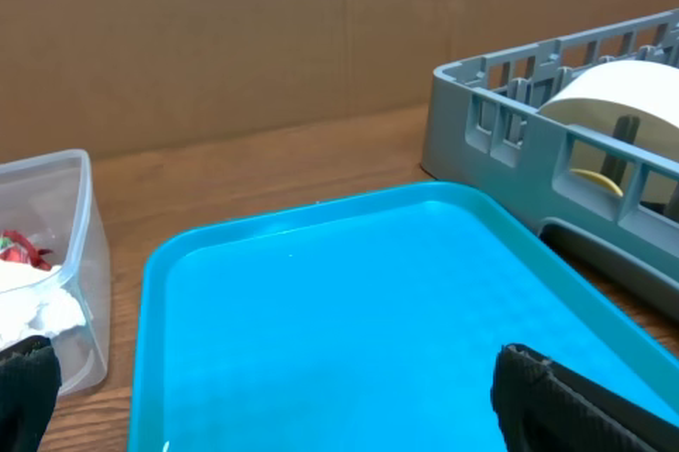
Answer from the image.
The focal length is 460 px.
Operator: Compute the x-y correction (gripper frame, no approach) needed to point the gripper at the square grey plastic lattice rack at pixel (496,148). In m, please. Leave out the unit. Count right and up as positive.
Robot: (+0.185, -0.058)
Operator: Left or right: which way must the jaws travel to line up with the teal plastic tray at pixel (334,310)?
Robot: right
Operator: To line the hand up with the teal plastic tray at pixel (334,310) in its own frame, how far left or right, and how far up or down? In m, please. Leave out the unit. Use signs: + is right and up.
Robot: (+0.041, -0.144)
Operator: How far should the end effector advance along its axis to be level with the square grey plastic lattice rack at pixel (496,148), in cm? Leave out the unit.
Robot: 29.4
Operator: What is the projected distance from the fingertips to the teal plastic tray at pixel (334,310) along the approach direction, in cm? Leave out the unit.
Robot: 18.9
